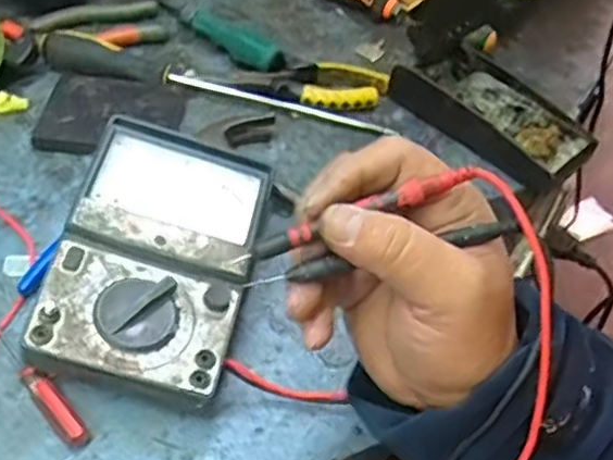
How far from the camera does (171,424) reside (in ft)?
1.312

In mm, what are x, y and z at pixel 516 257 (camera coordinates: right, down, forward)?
(166, 22, 570)

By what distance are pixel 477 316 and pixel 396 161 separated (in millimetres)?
72

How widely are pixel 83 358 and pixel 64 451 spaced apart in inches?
2.33

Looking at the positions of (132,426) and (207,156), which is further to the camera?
(207,156)

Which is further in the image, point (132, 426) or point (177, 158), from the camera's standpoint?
point (177, 158)

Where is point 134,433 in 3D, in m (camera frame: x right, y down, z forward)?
(-0.099, 0.117, 0.395)

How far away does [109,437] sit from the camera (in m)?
0.391

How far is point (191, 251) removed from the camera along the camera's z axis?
417mm

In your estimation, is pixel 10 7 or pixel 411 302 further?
pixel 10 7

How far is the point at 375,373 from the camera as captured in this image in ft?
1.130

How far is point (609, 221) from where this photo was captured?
1.685 m

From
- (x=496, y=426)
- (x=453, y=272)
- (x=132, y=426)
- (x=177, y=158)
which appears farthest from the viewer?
(x=177, y=158)

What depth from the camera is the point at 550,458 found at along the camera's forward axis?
31.3cm

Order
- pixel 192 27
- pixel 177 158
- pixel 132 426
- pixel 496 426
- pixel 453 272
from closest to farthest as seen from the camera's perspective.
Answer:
pixel 453 272 → pixel 496 426 → pixel 132 426 → pixel 177 158 → pixel 192 27

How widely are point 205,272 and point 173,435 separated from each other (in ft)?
0.315

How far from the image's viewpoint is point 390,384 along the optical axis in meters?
0.338

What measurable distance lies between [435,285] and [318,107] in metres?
0.335

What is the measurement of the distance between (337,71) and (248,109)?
93 millimetres

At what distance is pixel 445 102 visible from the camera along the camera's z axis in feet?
1.922

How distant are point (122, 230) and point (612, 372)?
270mm

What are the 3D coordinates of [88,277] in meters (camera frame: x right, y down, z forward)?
(-0.125, 0.027, 0.396)

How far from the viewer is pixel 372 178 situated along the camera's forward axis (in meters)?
0.301
